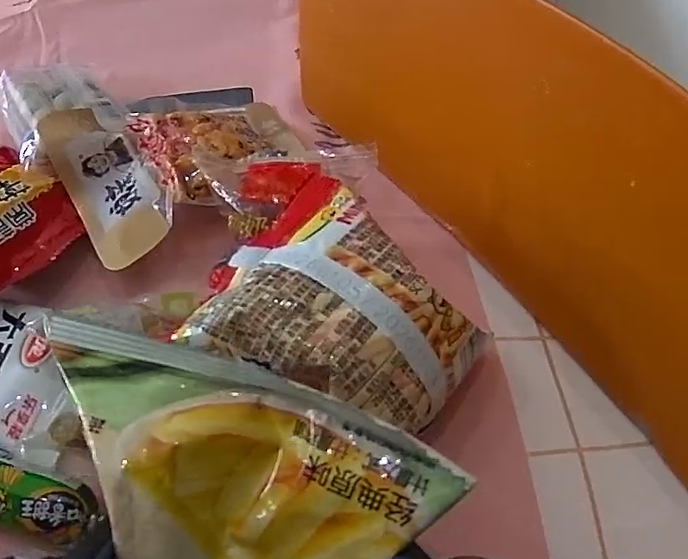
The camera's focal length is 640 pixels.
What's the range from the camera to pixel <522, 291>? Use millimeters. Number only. 239
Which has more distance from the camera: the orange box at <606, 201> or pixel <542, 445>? pixel <542, 445>
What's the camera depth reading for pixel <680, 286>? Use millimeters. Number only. 168
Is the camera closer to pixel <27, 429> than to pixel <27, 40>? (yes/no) yes
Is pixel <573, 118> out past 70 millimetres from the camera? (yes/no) yes
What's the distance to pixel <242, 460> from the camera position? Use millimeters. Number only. 118
